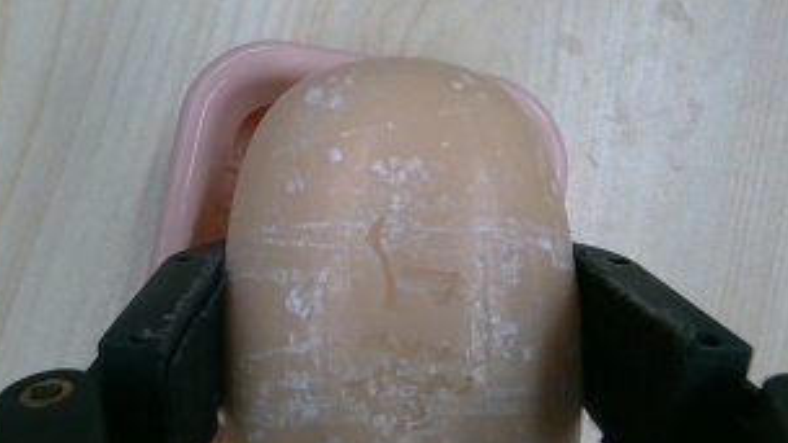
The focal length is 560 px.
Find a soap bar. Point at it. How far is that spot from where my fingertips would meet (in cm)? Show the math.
Where the fingertips would meet: at (392, 283), depth ≈ 11.4 cm
Soap bar: at (403, 400), depth ≈ 7.2 cm
Ahead = object depth − fingertip depth = 7.2 − 11.4 = -4.2 cm
Right of the fingertips ≈ -0.2 cm
Down from the fingertips ≈ 1.2 cm
Total distance = √(ahead² + right² + down²) = √((-4.2)² + (-0.2)² + 1.2²) = 4.4 cm
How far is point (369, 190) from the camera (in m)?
0.08
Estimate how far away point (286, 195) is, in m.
0.08
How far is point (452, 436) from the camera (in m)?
0.07
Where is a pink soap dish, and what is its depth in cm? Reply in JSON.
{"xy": [257, 71], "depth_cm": 12.4}
